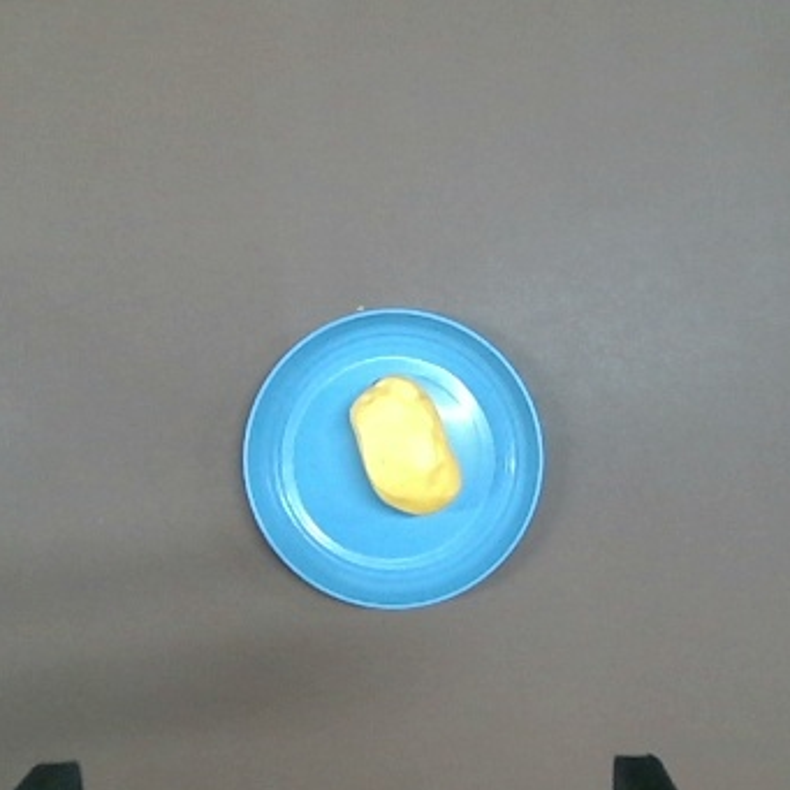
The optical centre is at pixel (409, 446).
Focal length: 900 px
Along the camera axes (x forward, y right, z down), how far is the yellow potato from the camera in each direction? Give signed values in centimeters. 56.2, 0.2, 1.1
